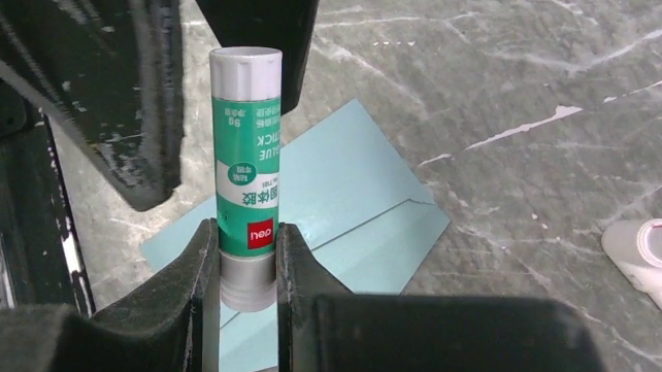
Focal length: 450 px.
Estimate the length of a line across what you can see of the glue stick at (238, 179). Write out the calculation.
Actual span ≈ 1.8 cm
Opposite edges: (216, 179), (277, 179)
Apparent span = 277 - 216 = 61 px
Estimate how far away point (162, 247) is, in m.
0.369
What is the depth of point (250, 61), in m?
0.114
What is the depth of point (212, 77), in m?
0.119
